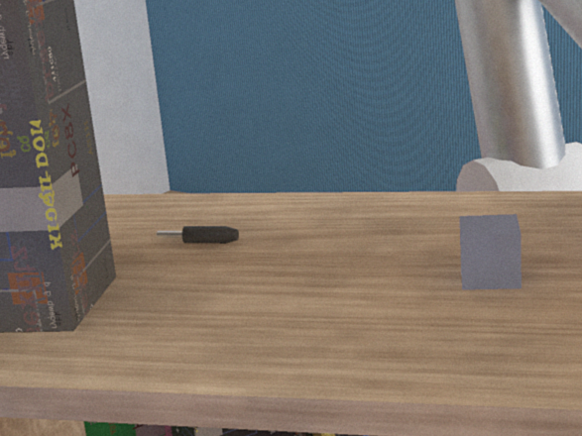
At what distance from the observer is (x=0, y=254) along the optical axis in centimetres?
47.8

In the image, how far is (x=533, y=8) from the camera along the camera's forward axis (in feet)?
2.99

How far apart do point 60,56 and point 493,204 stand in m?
0.28

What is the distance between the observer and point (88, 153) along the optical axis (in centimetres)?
51.4

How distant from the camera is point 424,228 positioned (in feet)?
1.92

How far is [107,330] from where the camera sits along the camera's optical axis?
0.48 metres

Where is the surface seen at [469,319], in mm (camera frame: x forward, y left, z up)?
(462, -84, -48)

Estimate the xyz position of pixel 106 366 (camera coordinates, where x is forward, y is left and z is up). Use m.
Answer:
(0.449, 0.083, -0.067)

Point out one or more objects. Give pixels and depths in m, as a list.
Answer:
- block (490,252): 0.487 m
- plug (203,234): 0.586 m

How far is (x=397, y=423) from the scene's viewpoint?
39.9 cm

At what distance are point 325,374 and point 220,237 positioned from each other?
17.8 centimetres

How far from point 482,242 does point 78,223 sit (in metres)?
0.20

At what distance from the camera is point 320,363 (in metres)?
0.43

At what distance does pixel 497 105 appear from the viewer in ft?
2.99
